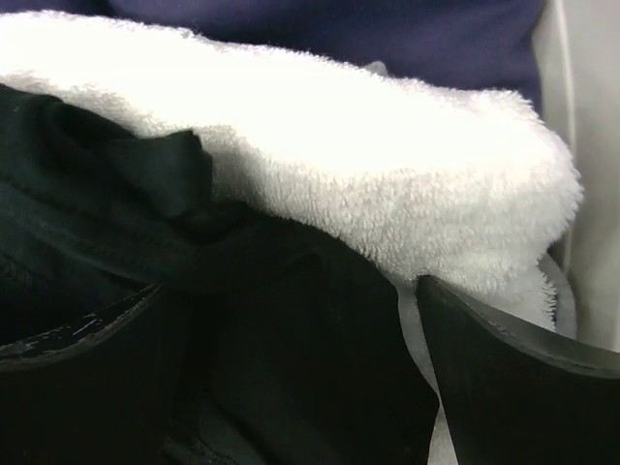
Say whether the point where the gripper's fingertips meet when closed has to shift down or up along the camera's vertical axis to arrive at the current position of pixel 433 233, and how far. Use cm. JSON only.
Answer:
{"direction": "up", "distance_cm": 2.0}

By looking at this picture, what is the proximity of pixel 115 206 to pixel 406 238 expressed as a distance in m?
0.081

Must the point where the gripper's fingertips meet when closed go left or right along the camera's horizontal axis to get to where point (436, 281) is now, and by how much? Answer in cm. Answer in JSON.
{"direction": "right", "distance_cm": 4.1}

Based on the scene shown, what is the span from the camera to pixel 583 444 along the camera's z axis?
6.2 cm

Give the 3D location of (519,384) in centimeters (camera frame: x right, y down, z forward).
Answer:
(4.2, 3.0, 7.7)

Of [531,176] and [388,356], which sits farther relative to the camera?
[388,356]

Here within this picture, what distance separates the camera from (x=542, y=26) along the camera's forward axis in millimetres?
147

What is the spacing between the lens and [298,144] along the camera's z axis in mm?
108

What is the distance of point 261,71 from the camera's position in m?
0.108

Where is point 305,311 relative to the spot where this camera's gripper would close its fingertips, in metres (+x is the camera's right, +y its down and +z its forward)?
(-0.001, 0.004, -0.030)

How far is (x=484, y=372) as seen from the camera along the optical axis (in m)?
0.092

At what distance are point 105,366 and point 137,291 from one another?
34 millimetres

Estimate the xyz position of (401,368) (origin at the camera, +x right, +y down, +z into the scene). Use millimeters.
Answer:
(29, 44, 126)

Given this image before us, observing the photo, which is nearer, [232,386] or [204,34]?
[232,386]

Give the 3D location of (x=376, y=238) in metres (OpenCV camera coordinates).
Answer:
(0.019, 0.001, 0.113)

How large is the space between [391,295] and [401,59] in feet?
0.323

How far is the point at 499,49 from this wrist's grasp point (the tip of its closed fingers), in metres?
0.121

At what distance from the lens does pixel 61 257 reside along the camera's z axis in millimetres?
107

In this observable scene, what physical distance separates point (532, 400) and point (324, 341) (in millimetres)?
62

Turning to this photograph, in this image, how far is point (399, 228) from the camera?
11.0 cm

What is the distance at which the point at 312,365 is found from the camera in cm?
12.0

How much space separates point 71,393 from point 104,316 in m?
0.034

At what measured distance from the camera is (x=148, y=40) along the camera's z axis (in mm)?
114

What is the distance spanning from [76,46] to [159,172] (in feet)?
0.176
